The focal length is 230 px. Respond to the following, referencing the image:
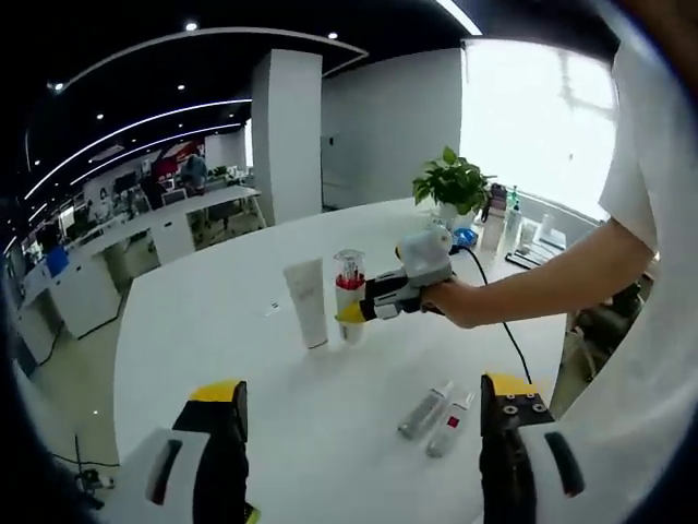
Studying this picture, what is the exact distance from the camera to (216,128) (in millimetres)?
4130

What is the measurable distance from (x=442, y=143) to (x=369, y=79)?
1457 mm

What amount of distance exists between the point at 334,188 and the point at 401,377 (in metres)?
3.539

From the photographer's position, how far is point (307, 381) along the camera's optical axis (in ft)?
1.139

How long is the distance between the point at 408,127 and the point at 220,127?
5.013 meters

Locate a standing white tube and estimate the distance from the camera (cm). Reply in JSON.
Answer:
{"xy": [308, 302], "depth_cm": 33.2}

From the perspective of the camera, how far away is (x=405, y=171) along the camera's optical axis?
2553 mm

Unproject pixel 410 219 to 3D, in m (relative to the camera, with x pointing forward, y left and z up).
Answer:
(1.099, -0.252, 0.280)

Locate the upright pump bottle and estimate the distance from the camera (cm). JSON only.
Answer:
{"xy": [349, 295], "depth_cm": 35.3}

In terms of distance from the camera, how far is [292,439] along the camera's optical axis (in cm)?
25.7

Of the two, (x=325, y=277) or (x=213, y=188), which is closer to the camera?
(x=325, y=277)

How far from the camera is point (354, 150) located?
292.3 cm

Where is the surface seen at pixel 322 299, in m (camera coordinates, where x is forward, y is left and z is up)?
(0.350, 0.057, -0.035)

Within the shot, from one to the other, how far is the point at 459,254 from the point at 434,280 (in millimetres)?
530

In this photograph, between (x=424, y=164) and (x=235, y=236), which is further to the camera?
(x=235, y=236)

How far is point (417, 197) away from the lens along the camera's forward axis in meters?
1.044

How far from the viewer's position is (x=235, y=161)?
16.077 ft

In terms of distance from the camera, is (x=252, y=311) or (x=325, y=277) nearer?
(x=252, y=311)

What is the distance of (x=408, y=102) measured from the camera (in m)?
2.100
